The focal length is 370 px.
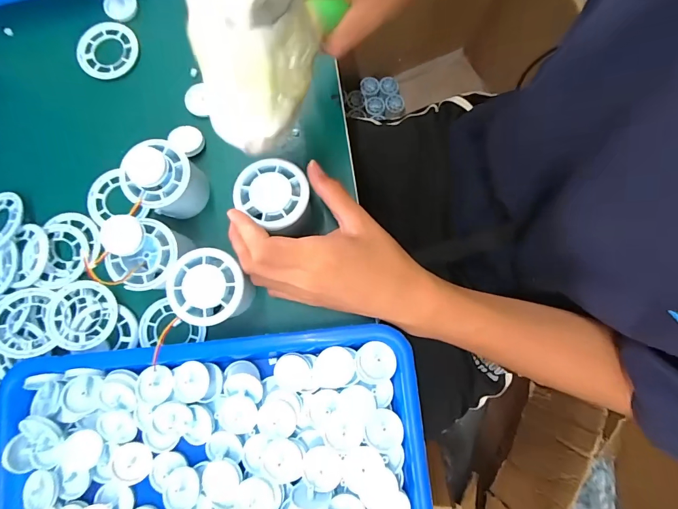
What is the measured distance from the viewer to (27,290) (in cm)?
32.0

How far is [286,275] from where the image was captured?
0.27 m

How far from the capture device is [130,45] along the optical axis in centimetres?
36.3

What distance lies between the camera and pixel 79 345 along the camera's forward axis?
1.016ft

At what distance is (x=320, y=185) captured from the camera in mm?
288

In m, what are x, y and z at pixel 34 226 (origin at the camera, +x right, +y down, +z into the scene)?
(-0.271, -0.025, 0.331)

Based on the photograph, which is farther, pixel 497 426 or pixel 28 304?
pixel 497 426

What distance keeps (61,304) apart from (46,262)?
41 millimetres

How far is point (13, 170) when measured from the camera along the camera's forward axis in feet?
1.13

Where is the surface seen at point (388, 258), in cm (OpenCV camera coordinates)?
(3.7, 0.3, 27.9)

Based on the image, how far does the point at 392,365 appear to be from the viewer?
0.29 m

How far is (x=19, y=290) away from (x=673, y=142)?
496 mm

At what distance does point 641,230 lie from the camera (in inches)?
10.47

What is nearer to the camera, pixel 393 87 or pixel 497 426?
pixel 497 426

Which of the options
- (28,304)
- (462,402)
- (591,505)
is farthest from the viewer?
(591,505)

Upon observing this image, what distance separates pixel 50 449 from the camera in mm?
301

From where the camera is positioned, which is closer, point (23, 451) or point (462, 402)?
point (23, 451)

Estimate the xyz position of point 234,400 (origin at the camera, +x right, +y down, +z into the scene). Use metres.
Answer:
(-0.086, 0.119, 0.305)

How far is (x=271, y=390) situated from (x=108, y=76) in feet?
1.09

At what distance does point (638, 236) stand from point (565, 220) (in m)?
0.06

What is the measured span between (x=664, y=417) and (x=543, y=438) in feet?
1.62

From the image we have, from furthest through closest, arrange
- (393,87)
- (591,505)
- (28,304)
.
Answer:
(393,87) > (591,505) > (28,304)

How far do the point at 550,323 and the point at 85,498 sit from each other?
0.41m
